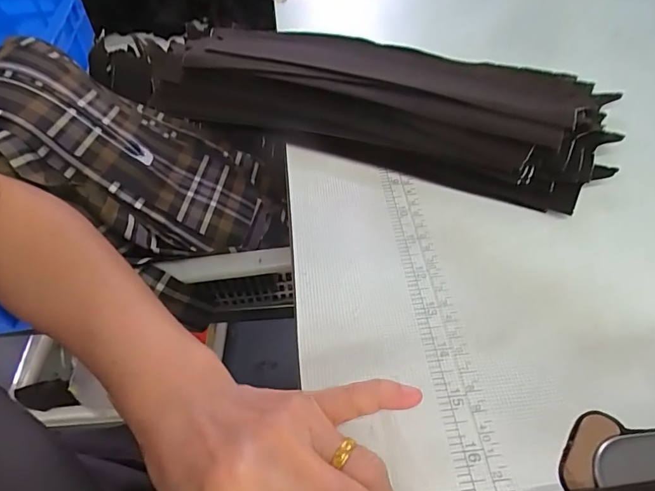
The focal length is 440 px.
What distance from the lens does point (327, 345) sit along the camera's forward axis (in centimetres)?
23.8

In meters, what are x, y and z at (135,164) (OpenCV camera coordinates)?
(-0.205, -0.086, 0.471)

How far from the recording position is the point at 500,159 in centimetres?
29.7

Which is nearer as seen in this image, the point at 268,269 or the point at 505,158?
the point at 505,158

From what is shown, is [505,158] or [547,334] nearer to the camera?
[547,334]

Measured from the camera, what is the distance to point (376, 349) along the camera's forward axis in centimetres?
23.4

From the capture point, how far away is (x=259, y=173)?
1.982 ft

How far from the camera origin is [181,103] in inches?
14.31

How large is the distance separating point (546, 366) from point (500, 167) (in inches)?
5.27

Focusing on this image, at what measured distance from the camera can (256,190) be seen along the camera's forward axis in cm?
57.6

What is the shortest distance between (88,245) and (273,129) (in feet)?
0.499

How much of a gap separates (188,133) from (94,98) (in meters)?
0.111

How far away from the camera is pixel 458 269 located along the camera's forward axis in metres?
0.271

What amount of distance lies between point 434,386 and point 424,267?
0.247 ft

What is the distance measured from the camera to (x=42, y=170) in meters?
0.391

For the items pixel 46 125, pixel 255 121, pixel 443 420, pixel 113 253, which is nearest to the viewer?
pixel 443 420

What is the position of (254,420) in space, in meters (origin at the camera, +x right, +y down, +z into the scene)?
(-0.029, 0.069, 0.175)

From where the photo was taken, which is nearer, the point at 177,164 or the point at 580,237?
the point at 580,237

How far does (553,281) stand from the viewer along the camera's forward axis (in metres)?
0.259

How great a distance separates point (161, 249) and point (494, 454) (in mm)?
329

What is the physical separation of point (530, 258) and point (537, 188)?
0.190 feet

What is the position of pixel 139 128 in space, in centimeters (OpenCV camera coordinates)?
(-22.1, -13.8, 52.1)

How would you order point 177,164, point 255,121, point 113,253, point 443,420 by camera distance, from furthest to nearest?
point 177,164 → point 255,121 → point 113,253 → point 443,420
